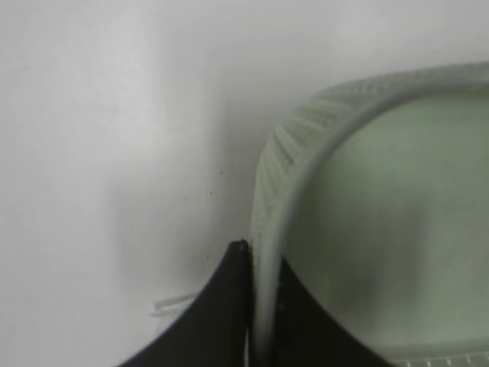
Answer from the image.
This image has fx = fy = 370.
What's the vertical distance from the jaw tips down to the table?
about 7.6 cm
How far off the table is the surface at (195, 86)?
about 0.0 cm
